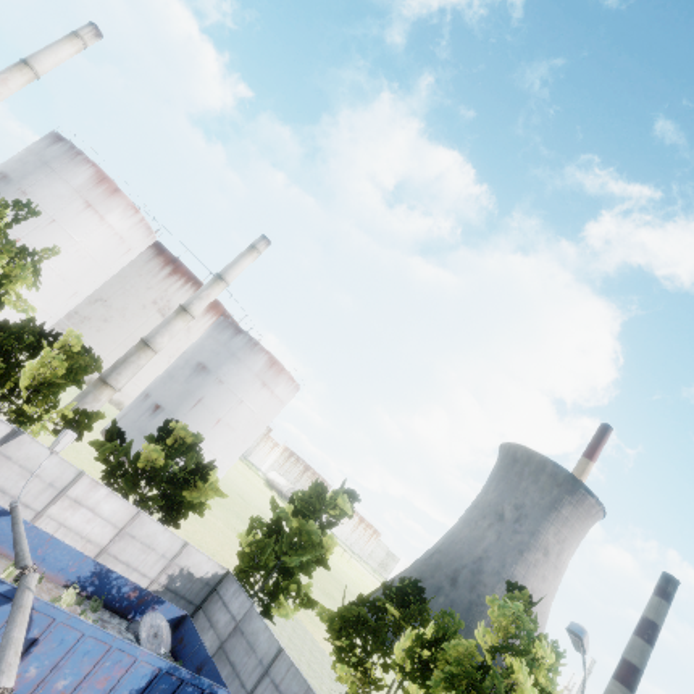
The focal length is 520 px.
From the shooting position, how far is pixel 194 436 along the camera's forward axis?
30431 mm

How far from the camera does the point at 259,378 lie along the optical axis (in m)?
59.1

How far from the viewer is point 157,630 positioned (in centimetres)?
2061

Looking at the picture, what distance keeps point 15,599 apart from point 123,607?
748 centimetres

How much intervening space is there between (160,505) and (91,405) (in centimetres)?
2645

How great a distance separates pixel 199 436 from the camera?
101 feet

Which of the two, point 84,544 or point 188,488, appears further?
point 188,488

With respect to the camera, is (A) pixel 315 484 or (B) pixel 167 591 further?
(A) pixel 315 484

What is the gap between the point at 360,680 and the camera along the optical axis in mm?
25786

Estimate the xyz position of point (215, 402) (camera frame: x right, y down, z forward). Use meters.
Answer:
(-13.55, 5.44, 57.54)

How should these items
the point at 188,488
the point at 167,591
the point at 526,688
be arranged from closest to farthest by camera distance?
the point at 526,688 < the point at 167,591 < the point at 188,488

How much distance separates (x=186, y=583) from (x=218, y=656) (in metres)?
3.41

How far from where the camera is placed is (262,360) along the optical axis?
194 ft

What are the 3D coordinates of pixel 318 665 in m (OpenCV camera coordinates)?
(-1.85, 24.67, 44.41)

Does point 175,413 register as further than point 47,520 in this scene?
Yes

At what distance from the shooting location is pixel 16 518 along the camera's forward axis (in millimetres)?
17617

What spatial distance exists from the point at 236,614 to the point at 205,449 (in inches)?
1339

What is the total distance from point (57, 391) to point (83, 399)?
32.4 meters

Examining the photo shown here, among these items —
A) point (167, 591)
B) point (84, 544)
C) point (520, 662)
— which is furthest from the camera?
point (167, 591)

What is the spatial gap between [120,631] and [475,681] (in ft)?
40.2

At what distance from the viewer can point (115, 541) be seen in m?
23.4

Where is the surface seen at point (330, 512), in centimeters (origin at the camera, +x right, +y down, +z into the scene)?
(-73, 886, 2996)

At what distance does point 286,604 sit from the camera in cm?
2672
